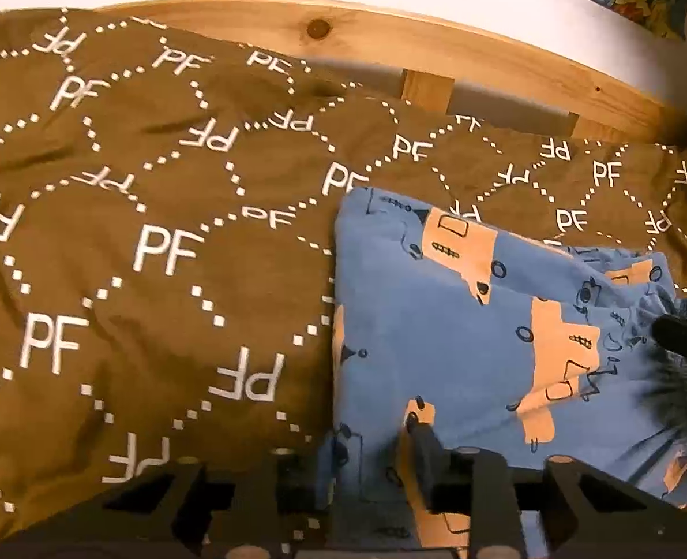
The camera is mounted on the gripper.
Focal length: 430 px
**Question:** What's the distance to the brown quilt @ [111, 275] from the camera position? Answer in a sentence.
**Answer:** The camera is separated from the brown quilt @ [111, 275] by 7.2 inches.

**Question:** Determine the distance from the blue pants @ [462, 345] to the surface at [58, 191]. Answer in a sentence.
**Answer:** Between the blue pants @ [462, 345] and the surface at [58, 191], the distance is 8.7 inches.

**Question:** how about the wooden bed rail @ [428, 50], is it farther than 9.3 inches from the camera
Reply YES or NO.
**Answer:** YES

